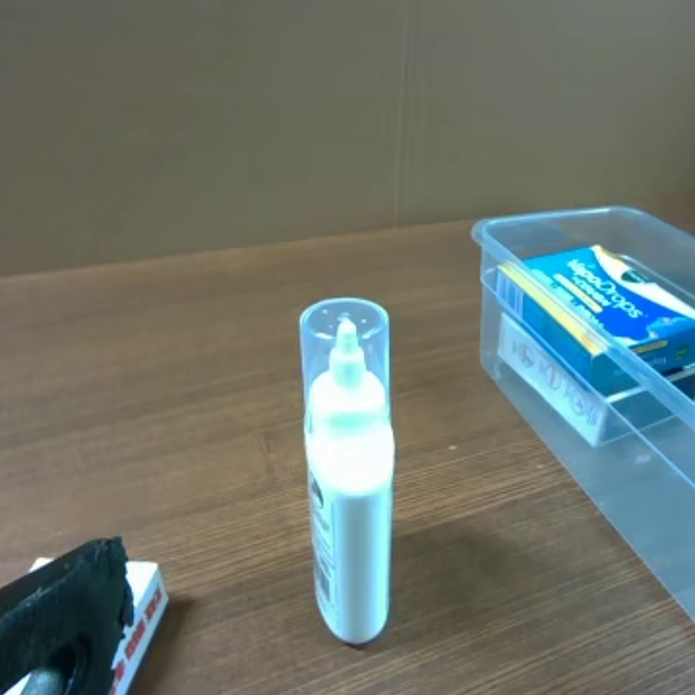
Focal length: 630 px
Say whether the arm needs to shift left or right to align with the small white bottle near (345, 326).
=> Left, I think.
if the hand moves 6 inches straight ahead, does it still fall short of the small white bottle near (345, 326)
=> No.
